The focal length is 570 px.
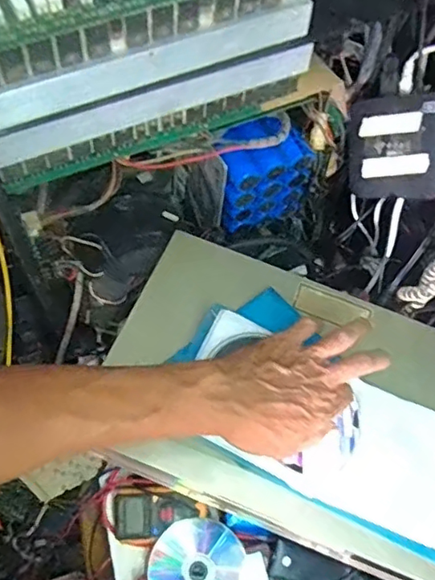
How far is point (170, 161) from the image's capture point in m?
0.622

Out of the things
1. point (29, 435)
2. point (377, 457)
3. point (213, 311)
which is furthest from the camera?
point (377, 457)

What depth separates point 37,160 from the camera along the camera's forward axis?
522mm

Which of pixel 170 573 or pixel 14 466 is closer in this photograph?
pixel 14 466

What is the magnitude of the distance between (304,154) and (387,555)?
43.6 cm

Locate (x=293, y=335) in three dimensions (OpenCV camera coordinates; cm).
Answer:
(6.9, 4.1, 51.4)

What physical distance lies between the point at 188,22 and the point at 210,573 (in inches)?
23.22

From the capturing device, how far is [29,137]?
1.607 ft

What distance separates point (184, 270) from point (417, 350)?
0.270 m

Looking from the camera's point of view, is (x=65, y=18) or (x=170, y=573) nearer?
(x=65, y=18)

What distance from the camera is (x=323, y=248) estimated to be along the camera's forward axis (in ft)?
2.921

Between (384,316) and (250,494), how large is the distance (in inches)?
10.05

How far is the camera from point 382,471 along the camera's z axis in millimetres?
645

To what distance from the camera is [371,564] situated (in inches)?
20.41

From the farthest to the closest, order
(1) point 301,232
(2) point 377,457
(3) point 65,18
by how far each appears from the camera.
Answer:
(1) point 301,232, (2) point 377,457, (3) point 65,18

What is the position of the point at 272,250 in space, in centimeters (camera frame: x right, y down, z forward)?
(8.6, -6.2, 88.6)

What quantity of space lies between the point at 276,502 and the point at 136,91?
0.394 metres

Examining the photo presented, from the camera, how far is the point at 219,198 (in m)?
0.696

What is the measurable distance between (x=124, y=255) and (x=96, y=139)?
20.8 cm

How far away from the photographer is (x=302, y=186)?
0.739m

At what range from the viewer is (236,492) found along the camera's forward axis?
535mm

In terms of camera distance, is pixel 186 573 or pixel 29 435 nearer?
pixel 29 435

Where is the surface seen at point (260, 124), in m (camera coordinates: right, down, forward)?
(0.048, -0.186, 0.634)
